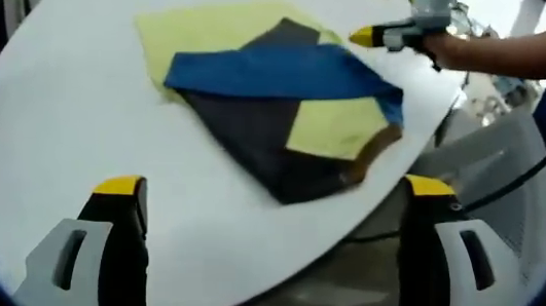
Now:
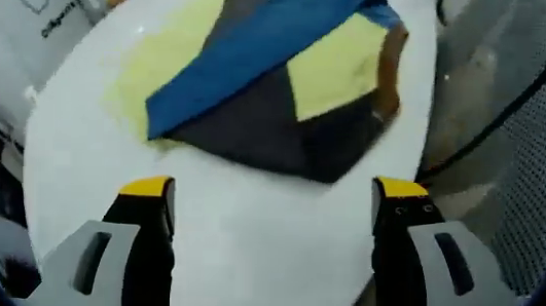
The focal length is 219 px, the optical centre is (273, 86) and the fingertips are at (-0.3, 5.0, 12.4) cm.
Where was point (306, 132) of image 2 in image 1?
[287, 158]
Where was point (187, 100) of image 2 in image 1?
[210, 77]
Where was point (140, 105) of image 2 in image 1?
[169, 53]
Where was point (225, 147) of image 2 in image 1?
[221, 130]
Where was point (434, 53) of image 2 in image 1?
[411, 161]
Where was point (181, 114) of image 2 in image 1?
[199, 84]
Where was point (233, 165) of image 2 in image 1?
[220, 148]
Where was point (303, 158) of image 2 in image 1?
[275, 176]
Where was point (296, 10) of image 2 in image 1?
[330, 67]
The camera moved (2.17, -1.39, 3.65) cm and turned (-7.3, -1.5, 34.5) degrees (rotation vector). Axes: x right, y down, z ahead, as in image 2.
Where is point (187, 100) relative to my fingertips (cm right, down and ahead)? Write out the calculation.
Same point in image 1: (210, 77)
Lens distortion: too large to triangulate
Estimated depth ≈ 23.5 cm
Right of the camera ≈ -9.8 cm
Down from the camera ≈ 1.5 cm
From the fingertips = (right, down, depth) - fingertips = (-9.8, 1.5, 23.5) - (-0.3, 5.0, 12.4) = (-9.5, -3.5, 11.1) cm
If I closed now, would that point be between the fingertips? no
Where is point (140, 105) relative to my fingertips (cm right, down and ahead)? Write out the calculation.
Same point in image 1: (169, 53)
Lens distortion: too large to triangulate
Estimated depth ≈ 26.3 cm
Right of the camera ≈ -18.5 cm
Down from the camera ≈ 2.6 cm
From the fingertips = (right, down, depth) - fingertips = (-18.5, 2.6, 26.3) - (-0.3, 5.0, 12.4) = (-18.2, -2.4, 13.9) cm
If I closed now, would that point be between the fingertips? no
